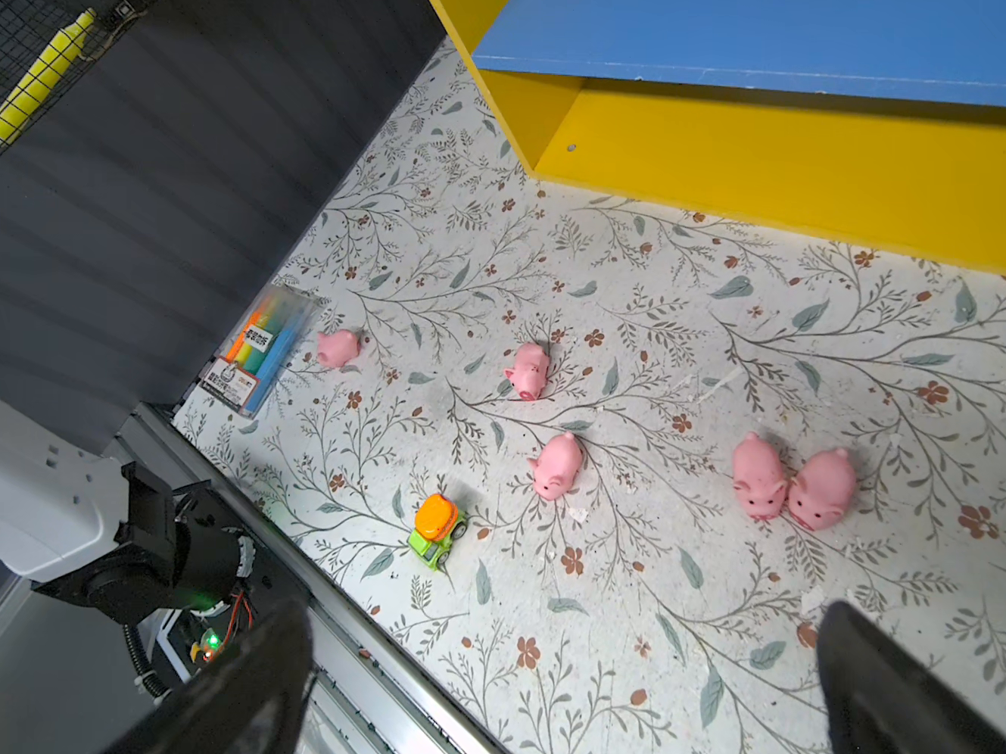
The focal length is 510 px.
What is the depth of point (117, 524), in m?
0.344
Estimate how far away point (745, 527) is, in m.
0.337
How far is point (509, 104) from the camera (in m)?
0.495
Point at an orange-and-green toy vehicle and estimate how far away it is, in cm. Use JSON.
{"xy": [437, 517], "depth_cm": 38.6}
